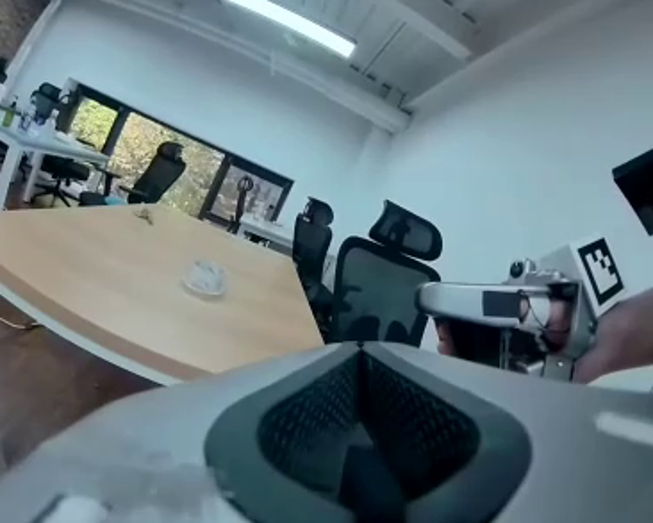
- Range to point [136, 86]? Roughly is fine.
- 247 cm
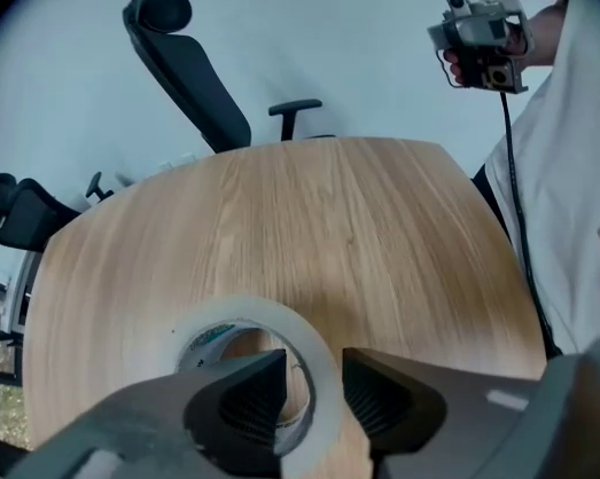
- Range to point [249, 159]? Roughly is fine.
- 23 cm
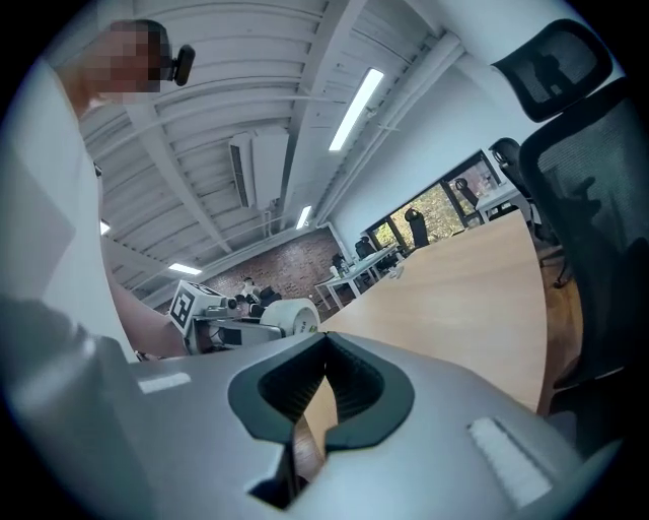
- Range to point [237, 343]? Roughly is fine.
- 17 cm
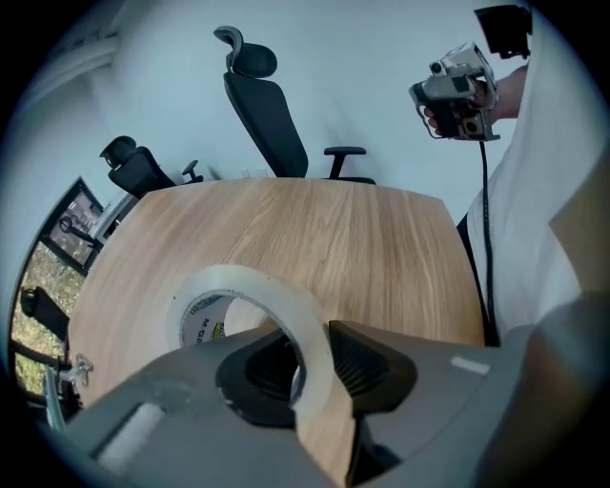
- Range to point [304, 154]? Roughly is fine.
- 64 cm
